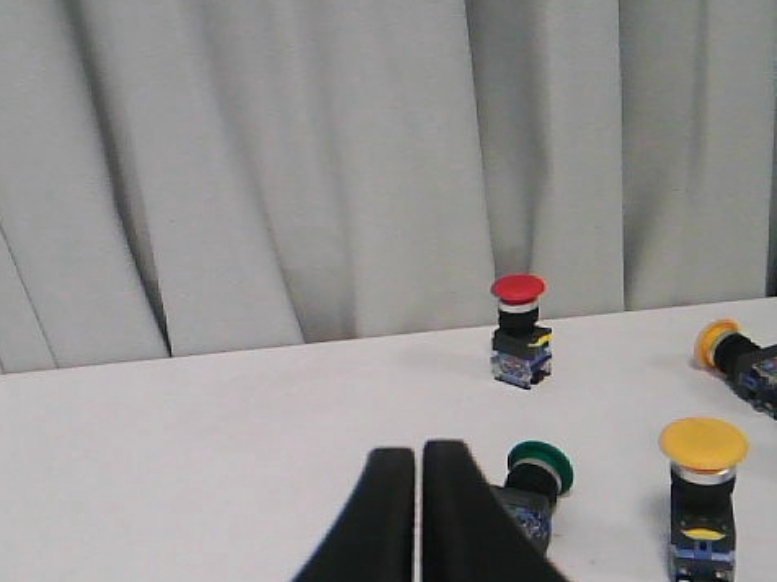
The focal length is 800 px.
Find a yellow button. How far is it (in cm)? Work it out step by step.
Location: (701, 444)
Endpoints: (660, 445), (746, 445)
Span in the image = 746 - 660 = 86 px
True span ≈ 3.7 cm
Distance = focal length · true span / span in the image = 800 · 3.7 / 86 = 34.4 cm
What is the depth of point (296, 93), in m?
0.61
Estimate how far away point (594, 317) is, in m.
0.67
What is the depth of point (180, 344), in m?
0.67
